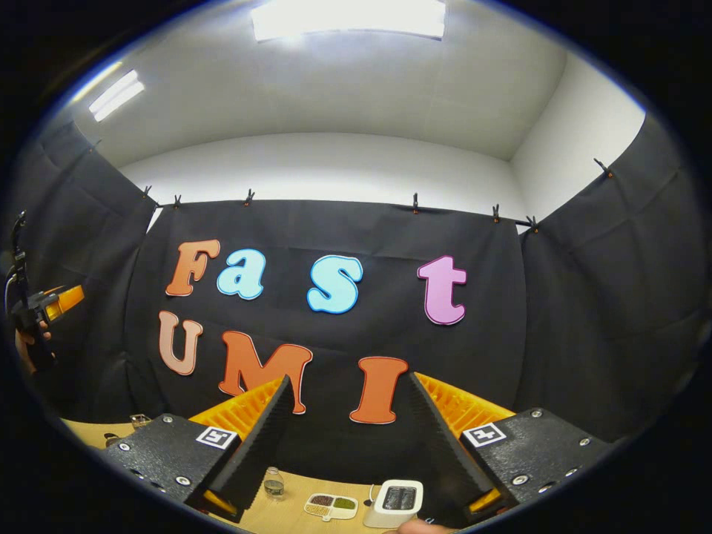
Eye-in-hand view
(1) distance pixel <262, 351> and pixel <503, 320>
I need it in centimetres.
Solution: Around 83.4 cm.
(2) distance pixel <355, 192> and pixel <451, 308>
I need it in centimetres.
Solution: Around 115.6 cm.
(3) distance pixel <354, 361> and pixel <432, 165>
I need it in centimetres.
Solution: Around 170.8 cm.
(4) Can you tell me which is farther away, pixel <432, 165> or pixel <262, 351>?
Solution: Pixel <432, 165>.
